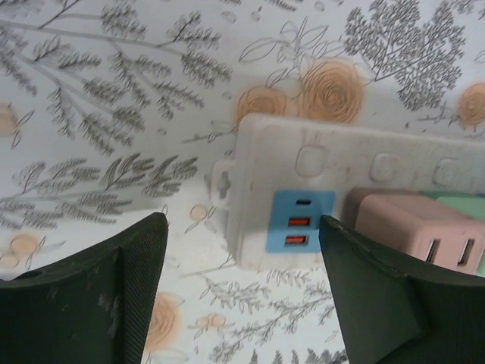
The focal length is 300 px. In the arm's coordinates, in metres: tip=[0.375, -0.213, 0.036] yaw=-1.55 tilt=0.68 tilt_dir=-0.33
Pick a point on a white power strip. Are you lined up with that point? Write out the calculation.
White power strip: pixel (364, 163)
Where the gripper would land if it went straight down: (242, 220)
Error right in the image: about 0.062 m
Error up in the image: about 0.028 m
Image right, in the arm's axes = (cos(yaw), sin(yaw)) = (cos(-1.55), sin(-1.55)) = (0.021, -1.000)
Image up, in the arm's axes = (-sin(yaw), cos(yaw)) = (1.000, 0.021)
Move = error right * image right + error up * image up = 0.062 * (0.021, -1.000) + 0.028 * (1.000, 0.021) = (0.029, -0.061) m
New position = tip + move = (0.375, -0.213) + (0.029, -0.061) = (0.404, -0.274) m
Distance to move = sqrt(0.029^2 + (-0.061)^2) = 0.068 m
Lined up (within 0.02 m)? 0.068 >= 0.02, so no
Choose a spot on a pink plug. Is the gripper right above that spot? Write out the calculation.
Pink plug: pixel (409, 227)
Where the gripper would land if it went straight down: (242, 220)
Error right in the image: about 0.054 m
Error up in the image: about 0.009 m, after correcting for the viewing angle (in raw pixels, the point is below the landing spot)
Image right, in the arm's axes = (cos(yaw), sin(yaw)) = (cos(-1.55), sin(-1.55)) = (0.021, -1.000)
Image up, in the arm's axes = (-sin(yaw), cos(yaw)) = (1.000, 0.021)
Move = error right * image right + error up * image up = 0.054 * (0.021, -1.000) + 0.009 * (1.000, 0.021) = (0.010, -0.054) m
New position = tip + move = (0.375, -0.213) + (0.010, -0.054) = (0.385, -0.267) m
Distance to move = sqrt(0.010^2 + (-0.054)^2) = 0.055 m
Lined up (within 0.02 m)? 0.055 >= 0.02, so no
